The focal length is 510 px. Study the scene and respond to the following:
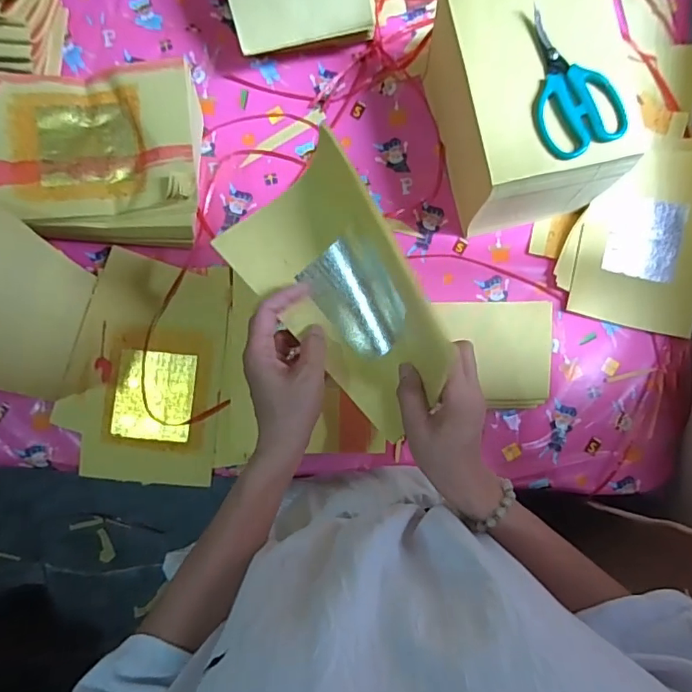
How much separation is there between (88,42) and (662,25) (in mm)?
746

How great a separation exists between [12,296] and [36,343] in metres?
0.069

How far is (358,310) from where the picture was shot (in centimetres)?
44.8

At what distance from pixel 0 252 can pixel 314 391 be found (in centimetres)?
32.9

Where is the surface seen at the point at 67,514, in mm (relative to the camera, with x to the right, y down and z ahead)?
(-728, 444, 1344)

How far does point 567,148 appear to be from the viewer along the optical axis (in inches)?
19.99

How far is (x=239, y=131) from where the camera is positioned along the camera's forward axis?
2.238ft

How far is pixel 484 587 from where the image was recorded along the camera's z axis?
278 millimetres

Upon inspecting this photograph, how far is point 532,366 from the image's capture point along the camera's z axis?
1.888ft

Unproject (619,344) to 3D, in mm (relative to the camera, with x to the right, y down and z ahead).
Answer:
(355, 0, 644)

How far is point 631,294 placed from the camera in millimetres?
650

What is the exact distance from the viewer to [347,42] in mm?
685

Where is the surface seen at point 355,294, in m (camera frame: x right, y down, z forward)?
(0.009, -0.044, 0.448)

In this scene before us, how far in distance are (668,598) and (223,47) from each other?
0.775 meters

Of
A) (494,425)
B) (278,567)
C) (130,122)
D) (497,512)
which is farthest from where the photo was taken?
(494,425)

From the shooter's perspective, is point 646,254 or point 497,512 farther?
point 646,254

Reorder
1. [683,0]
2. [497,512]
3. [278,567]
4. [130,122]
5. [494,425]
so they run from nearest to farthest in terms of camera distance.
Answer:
[278,567], [497,512], [130,122], [494,425], [683,0]

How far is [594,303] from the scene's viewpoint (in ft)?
2.134

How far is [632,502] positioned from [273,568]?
0.531 meters

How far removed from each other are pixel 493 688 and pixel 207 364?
1.691 ft

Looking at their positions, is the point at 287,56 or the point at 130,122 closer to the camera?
the point at 130,122

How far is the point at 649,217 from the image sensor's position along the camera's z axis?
65.0 cm

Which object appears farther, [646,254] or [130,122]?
[646,254]
